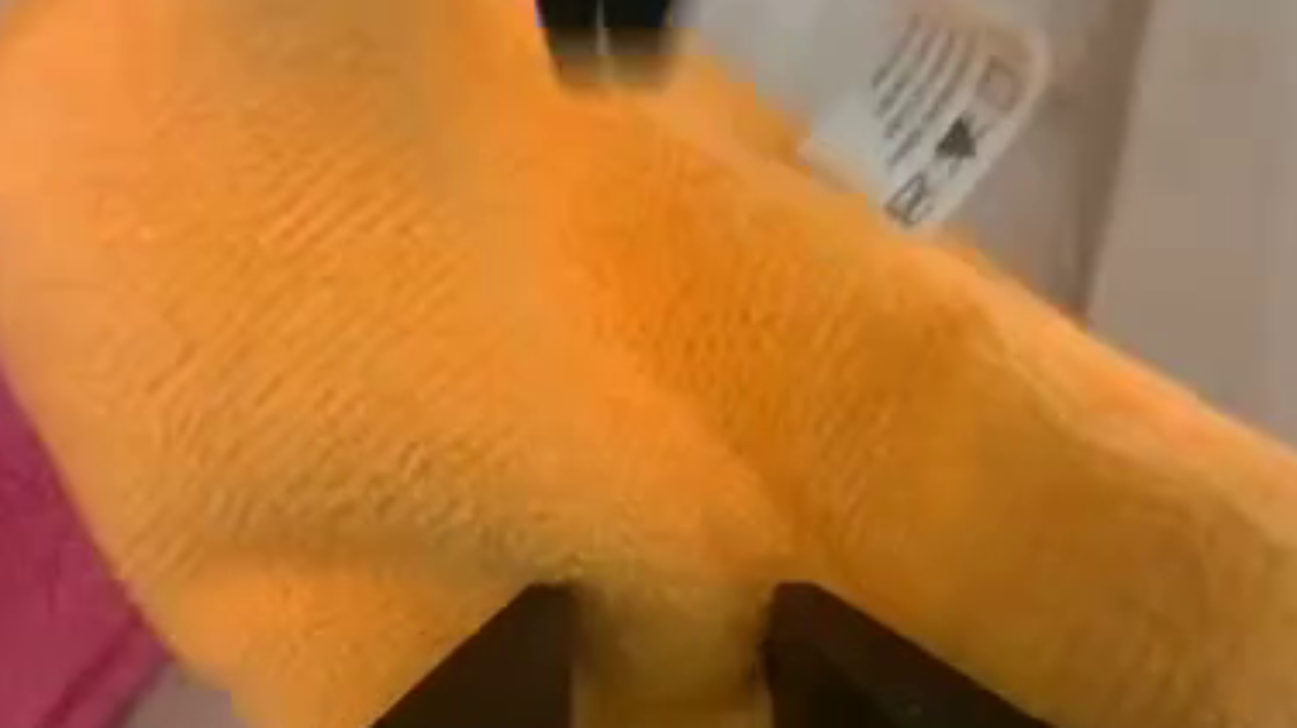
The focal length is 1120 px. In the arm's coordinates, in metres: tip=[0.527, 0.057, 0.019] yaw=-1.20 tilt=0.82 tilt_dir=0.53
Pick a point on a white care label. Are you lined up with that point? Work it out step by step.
White care label: pixel (915, 132)
Going straight down, the gripper lands at: (690, 623)
Gap right in the picture: about 0.033 m
Gap up in the picture: about 0.077 m
Picture right, in the arm's axes = (cos(yaw), sin(yaw)) = (cos(-1.20), sin(-1.20)) = (0.362, -0.932)
Picture up, in the arm's axes = (-sin(yaw), cos(yaw)) = (0.932, 0.362)
Move = gap right * picture right + gap up * picture up = 0.033 * (0.362, -0.932) + 0.077 * (0.932, 0.362) = (0.084, -0.003) m
New position = tip + move = (0.527, 0.057) + (0.084, -0.003) = (0.611, 0.054) m
Distance to move = sqrt(0.084^2 + (-0.003)^2) = 0.084 m
Lined up (within 0.02 m)? 0.084 >= 0.02, so no
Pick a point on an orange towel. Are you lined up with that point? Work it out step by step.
Orange towel: pixel (457, 329)
Going straight down, the gripper lands at: (690, 623)
Gap right in the picture: about -0.021 m
Gap up in the picture: about 0.028 m
Picture right, in the arm's axes = (cos(yaw), sin(yaw)) = (cos(-1.20), sin(-1.20)) = (0.362, -0.932)
Picture up, in the arm's axes = (-sin(yaw), cos(yaw)) = (0.932, 0.362)
Move = gap right * picture right + gap up * picture up = -0.021 * (0.362, -0.932) + 0.028 * (0.932, 0.362) = (0.018, 0.030) m
New position = tip + move = (0.527, 0.057) + (0.018, 0.030) = (0.545, 0.087) m
Distance to move = sqrt(0.018^2 + 0.030^2) = 0.035 m
Lined up (within 0.02 m)? 0.035 >= 0.02, so no
